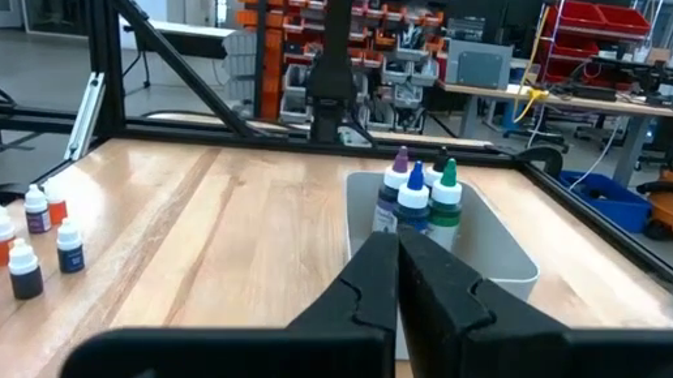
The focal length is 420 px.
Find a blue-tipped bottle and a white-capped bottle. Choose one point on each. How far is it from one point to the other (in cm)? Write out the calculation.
Blue-tipped bottle: at (411, 211), depth: about 37.8 cm
White-capped bottle: at (69, 243), depth: about 35.9 cm
Difference across the image: about 29.7 cm
Depth difference = 37.8 - 35.9 = 1.9 cm
Total distance = sqrt(difference across the image^2 + depth difference^2) = sqrt(29.7^2 + 1.9^2) = 29.8 cm
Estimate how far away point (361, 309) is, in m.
0.06
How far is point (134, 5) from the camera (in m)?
0.63
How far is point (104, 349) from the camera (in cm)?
3.5
